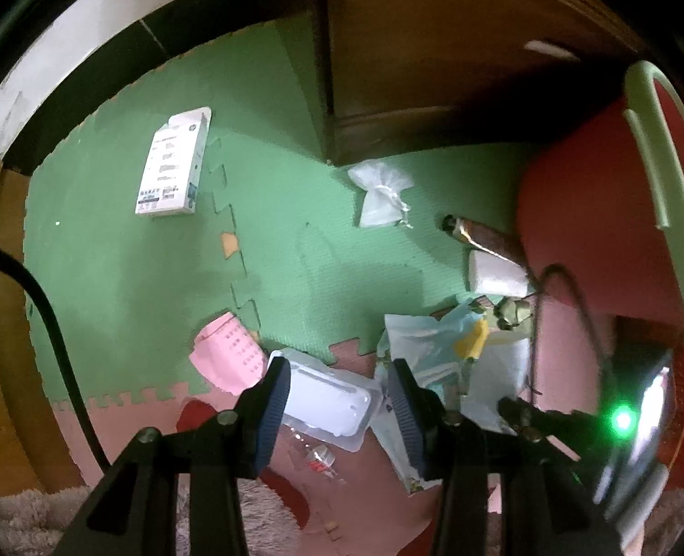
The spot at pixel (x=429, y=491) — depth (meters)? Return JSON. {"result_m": 0.301}
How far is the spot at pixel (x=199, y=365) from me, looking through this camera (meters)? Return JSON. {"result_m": 0.276}
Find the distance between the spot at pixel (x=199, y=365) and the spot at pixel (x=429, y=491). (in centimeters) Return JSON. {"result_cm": 36.1}
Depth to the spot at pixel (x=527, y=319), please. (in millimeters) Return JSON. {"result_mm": 303}
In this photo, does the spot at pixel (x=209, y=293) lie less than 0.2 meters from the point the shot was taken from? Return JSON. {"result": false}
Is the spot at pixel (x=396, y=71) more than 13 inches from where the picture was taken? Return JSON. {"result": false}
